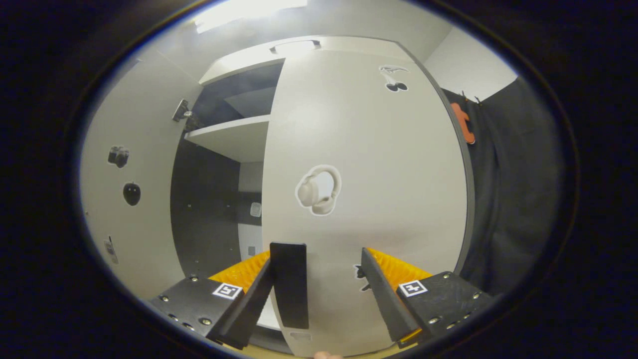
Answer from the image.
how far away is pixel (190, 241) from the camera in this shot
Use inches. 9.7 in.
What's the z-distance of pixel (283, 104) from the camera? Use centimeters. 18.6 cm.
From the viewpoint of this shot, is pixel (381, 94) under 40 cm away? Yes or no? Yes.
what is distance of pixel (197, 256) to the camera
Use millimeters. 250 mm.
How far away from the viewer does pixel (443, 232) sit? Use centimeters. 14.4 cm.
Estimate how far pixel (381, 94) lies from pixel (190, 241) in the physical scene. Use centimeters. 46.9 cm.
